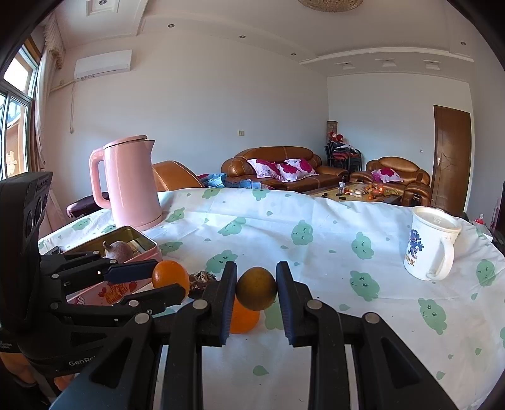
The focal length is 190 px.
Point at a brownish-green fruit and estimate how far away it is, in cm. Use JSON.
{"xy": [256, 286], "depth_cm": 10.6}
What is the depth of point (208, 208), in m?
0.465
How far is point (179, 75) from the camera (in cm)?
201.2
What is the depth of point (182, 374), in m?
0.041
